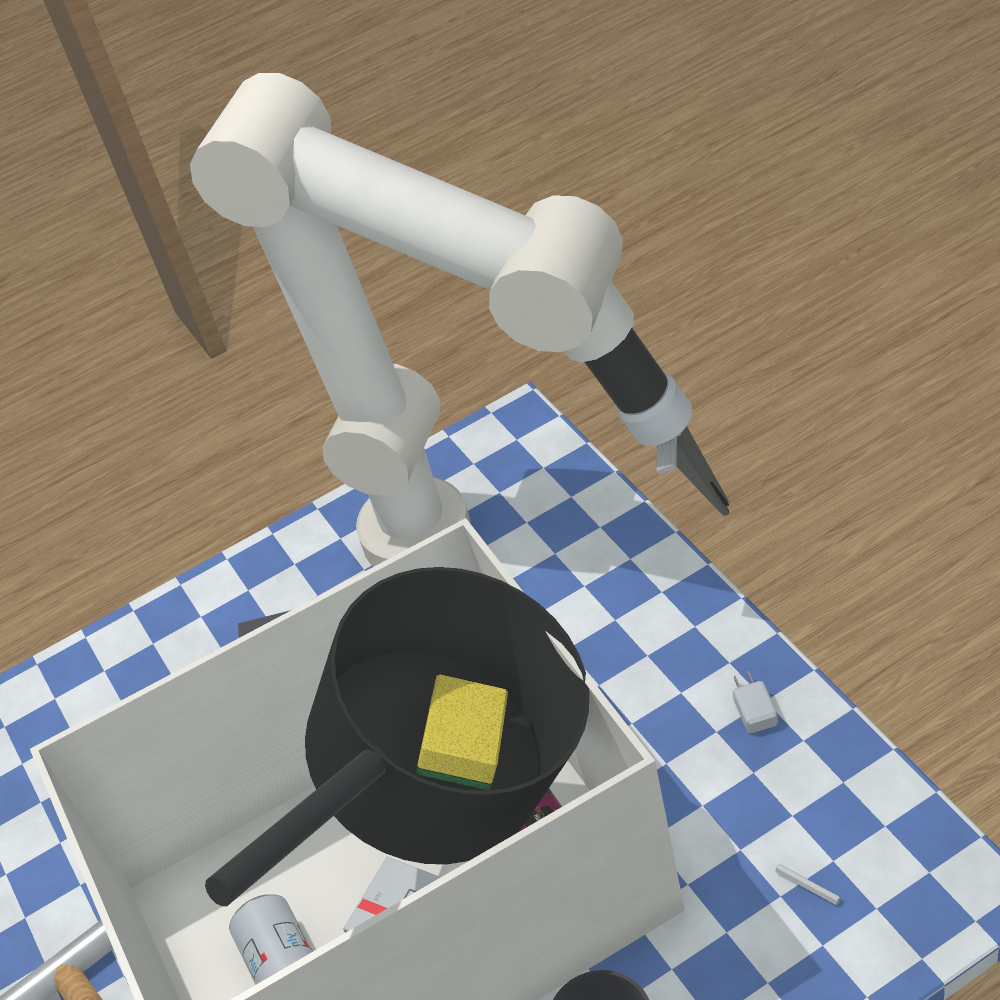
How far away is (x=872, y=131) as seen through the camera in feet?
11.009

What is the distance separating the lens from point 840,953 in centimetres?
131.8

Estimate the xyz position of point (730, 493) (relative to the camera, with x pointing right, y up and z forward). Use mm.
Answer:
(383, 11, 2760)

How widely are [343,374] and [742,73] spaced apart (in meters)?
2.322

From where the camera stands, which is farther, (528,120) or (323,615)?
(528,120)

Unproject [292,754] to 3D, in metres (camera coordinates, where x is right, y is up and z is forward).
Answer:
(-0.184, -0.226, 1.474)

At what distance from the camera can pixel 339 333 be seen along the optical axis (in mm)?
1469

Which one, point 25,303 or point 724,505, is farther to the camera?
point 25,303

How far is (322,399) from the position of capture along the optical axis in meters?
3.102

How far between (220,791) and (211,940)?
4.97 inches

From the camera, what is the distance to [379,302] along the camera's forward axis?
10.719ft

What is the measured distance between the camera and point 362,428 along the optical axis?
1537 millimetres

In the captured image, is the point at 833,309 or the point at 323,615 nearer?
the point at 323,615

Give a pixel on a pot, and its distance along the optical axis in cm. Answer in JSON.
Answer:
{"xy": [393, 714], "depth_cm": 133.5}

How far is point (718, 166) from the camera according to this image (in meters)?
3.368

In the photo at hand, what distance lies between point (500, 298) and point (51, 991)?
695 millimetres

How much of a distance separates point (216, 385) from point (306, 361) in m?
0.178

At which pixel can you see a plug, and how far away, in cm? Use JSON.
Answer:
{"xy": [755, 706], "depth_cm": 146.7}

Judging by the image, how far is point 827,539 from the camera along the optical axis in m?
2.656
